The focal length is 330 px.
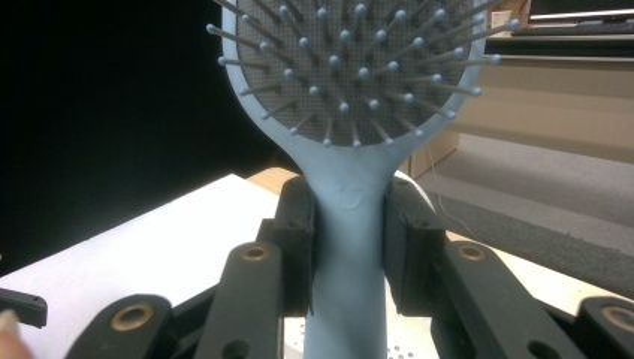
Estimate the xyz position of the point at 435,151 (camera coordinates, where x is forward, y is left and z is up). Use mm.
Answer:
(2050, -754, 173)

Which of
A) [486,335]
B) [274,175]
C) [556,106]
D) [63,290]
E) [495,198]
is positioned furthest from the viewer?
[495,198]

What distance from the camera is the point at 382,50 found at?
0.256ft

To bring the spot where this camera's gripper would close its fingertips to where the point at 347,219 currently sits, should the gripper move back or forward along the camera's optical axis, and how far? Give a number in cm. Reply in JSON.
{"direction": "back", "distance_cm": 2.4}

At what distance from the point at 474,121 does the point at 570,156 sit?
0.955 m

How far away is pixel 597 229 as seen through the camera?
140.2 cm

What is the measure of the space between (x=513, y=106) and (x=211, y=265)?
1455 mm

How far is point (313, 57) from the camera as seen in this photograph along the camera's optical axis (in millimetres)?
79

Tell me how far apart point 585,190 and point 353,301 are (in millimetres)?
2083

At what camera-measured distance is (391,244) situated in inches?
3.37

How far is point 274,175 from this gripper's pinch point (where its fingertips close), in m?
0.527

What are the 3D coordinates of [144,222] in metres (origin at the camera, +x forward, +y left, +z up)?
(0.499, 0.265, -0.066)

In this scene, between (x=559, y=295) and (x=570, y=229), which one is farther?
(x=570, y=229)

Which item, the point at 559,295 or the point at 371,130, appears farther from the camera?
the point at 559,295

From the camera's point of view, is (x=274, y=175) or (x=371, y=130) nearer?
(x=371, y=130)

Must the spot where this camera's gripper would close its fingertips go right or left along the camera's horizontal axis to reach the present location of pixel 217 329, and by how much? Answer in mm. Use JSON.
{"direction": "left", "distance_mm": 24}

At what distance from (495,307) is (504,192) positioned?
1.919m

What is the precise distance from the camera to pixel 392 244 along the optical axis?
0.085m

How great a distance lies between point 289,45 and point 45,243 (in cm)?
57.7

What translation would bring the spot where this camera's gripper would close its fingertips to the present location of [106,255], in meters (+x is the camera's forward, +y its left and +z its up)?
(0.321, 0.290, -0.095)

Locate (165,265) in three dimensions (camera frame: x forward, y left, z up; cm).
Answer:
(40.6, 19.0, -10.8)

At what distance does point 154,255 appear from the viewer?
42.7cm

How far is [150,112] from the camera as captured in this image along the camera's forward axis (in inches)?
22.20

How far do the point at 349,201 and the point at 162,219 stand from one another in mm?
484

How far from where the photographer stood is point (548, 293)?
34.4 centimetres

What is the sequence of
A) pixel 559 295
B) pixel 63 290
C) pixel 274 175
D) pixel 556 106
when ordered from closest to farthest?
1. pixel 559 295
2. pixel 63 290
3. pixel 274 175
4. pixel 556 106

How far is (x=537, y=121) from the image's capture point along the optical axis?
53.58 inches
